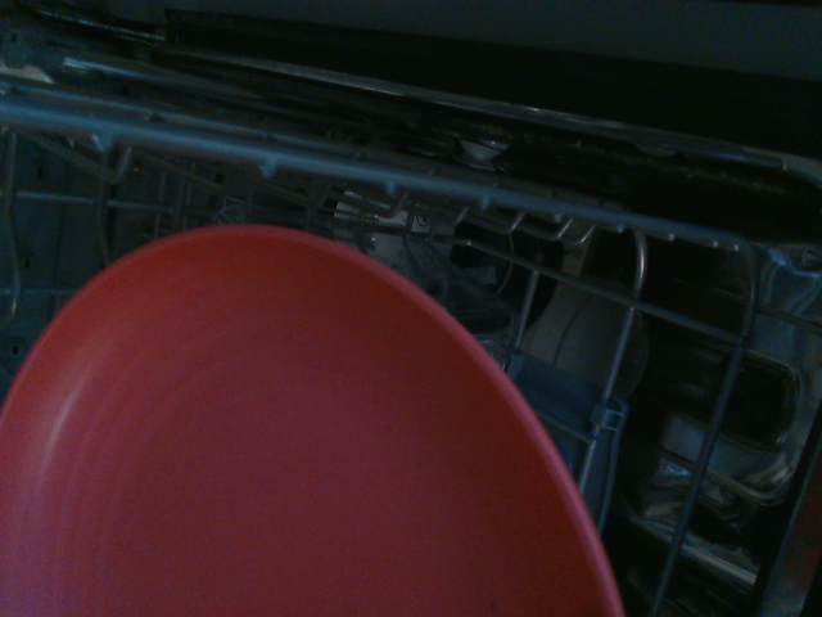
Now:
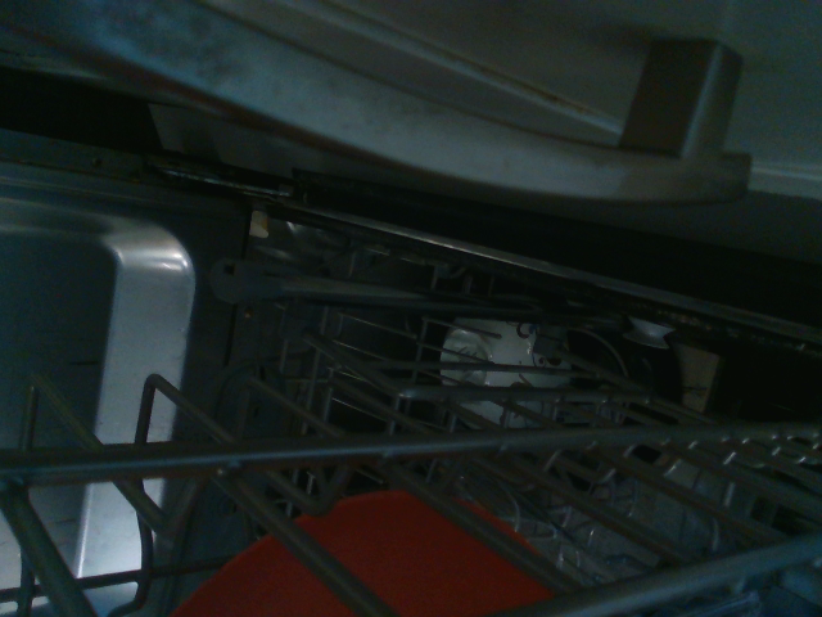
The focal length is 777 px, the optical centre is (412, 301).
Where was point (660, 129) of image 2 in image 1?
out of view
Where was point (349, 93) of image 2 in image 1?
moved
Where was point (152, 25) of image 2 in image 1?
out of view
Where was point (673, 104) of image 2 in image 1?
moved
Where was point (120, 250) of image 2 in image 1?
out of view
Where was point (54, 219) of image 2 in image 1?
out of view
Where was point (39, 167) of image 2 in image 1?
out of view
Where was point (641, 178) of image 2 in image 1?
out of view
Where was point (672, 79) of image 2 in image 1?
out of view
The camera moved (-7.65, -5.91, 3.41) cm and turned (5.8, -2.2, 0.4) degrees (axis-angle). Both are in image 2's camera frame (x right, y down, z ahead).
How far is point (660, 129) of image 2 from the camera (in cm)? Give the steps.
Match in image 1: out of view, so can't triangulate
Depth by eye ≈ 11.9 cm
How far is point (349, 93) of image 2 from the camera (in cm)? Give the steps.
Match in image 1: it moved, so can't triangulate
Depth by eye ≈ 7.6 cm
